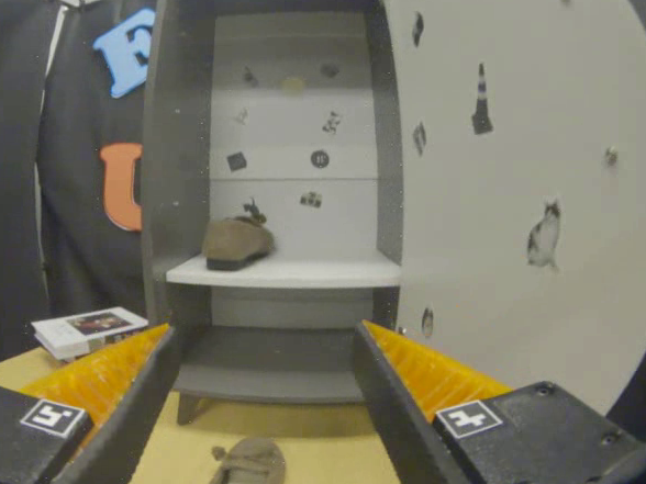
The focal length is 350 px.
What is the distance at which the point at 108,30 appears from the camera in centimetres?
84.8

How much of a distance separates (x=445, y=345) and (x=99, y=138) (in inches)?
43.51

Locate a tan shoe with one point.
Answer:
(243, 483)

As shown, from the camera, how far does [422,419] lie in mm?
90

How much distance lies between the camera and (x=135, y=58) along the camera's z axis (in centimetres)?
87.1

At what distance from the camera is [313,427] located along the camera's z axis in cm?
54.6

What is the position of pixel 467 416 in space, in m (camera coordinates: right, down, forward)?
(0.044, 0.059, 0.083)

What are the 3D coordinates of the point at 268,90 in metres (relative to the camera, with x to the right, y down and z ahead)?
(-0.106, -0.361, 0.670)

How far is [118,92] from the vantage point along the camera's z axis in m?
0.887

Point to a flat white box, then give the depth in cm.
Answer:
[90, 331], 62.6 cm

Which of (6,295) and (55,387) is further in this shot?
(6,295)

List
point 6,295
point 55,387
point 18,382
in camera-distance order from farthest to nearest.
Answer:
point 6,295
point 18,382
point 55,387

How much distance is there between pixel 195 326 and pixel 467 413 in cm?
60.8

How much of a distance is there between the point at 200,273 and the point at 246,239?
0.291 ft

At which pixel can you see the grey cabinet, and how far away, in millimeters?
(178, 154), 508 millimeters

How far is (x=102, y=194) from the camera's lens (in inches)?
35.88

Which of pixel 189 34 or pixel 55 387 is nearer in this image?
pixel 55 387

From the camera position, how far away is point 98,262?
36.33 inches

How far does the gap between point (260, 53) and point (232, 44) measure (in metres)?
0.073

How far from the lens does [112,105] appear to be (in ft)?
2.906
